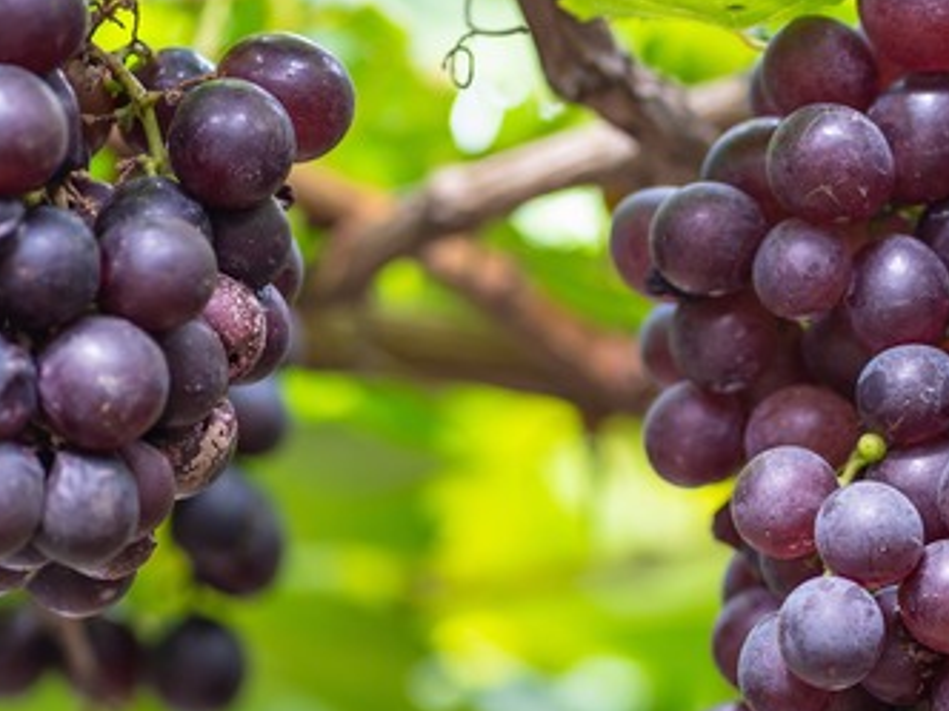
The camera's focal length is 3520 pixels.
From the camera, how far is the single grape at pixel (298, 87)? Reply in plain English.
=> 571 mm.
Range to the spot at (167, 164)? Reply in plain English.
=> It's 560 mm away.
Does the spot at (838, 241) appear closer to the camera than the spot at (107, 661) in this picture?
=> yes
